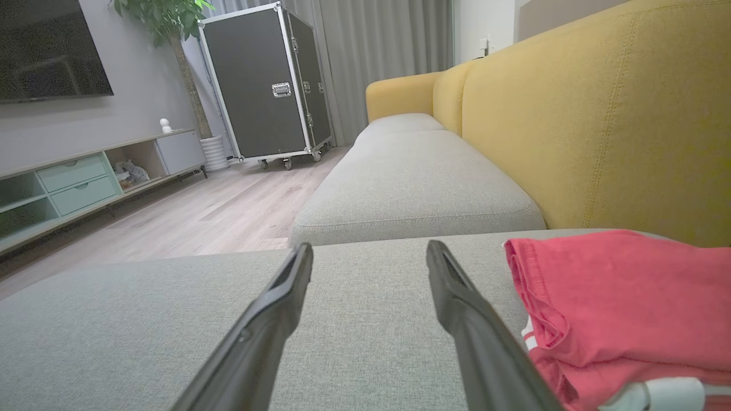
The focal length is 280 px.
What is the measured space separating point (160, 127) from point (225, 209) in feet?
5.381

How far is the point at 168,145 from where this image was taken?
2387 mm

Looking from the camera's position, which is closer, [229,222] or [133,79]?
[229,222]

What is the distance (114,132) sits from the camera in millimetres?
2273

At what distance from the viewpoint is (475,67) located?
1255 mm

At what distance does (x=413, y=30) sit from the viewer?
304.3cm

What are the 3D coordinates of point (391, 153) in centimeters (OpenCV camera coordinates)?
(9.2, -26.8, 100.5)

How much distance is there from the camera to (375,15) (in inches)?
118.87

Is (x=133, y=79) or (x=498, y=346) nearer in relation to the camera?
(x=498, y=346)

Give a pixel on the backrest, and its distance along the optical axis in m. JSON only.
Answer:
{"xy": [600, 113], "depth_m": 0.438}

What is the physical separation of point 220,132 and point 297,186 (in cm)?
202.5

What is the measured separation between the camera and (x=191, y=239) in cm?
148.6

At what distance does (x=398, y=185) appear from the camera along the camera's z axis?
67.1 cm

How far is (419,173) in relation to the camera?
29.12 inches

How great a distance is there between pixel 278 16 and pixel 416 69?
5.431 ft

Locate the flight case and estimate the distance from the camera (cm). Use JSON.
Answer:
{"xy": [257, 85], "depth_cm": 238.1}

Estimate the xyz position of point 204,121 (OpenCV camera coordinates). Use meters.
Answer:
(-1.758, -1.164, 3.026)

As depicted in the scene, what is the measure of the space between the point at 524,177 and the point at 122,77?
10.614 feet

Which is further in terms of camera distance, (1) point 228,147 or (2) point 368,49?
(1) point 228,147
